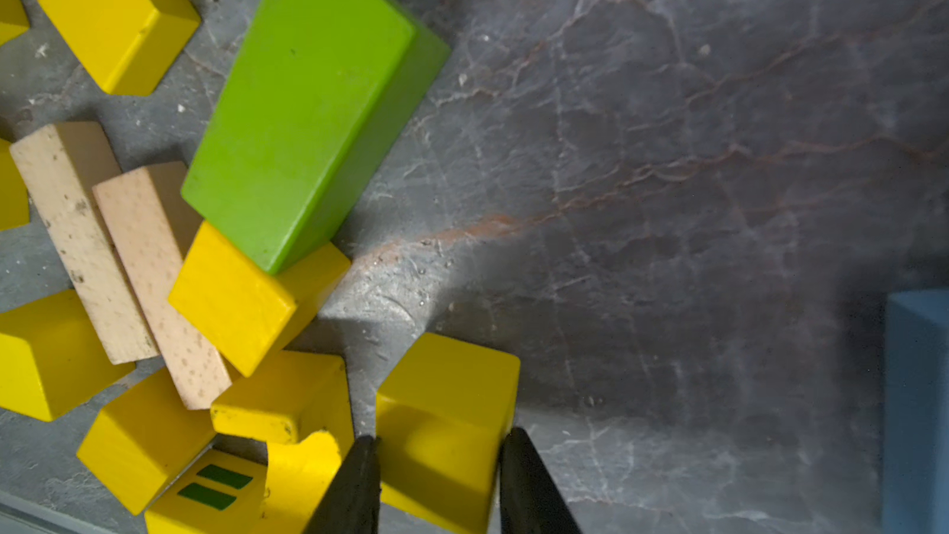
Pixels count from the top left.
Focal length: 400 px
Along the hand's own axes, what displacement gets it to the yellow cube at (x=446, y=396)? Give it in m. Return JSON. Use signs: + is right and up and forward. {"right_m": 0.002, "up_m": 0.015, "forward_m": 0.006}
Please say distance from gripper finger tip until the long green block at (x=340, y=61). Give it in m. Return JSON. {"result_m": 0.086}
